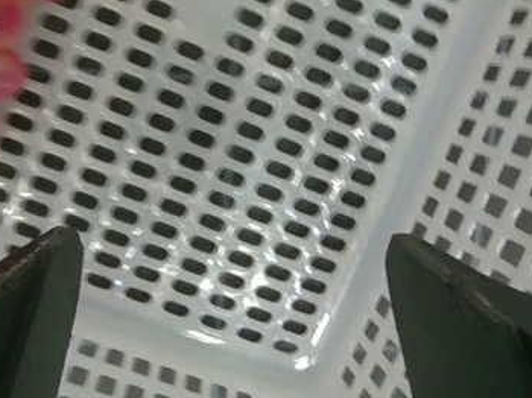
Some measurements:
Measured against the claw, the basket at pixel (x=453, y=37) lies right.
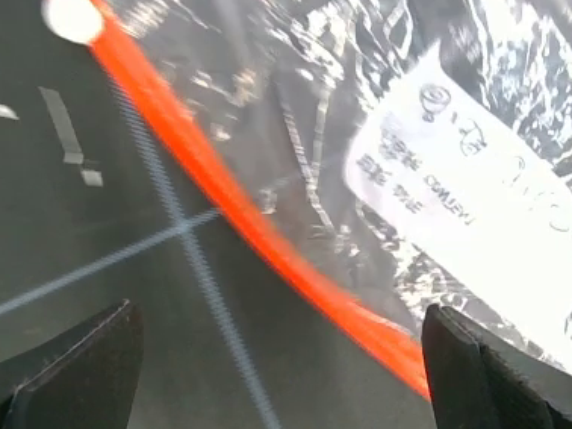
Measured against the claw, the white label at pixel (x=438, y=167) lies right.
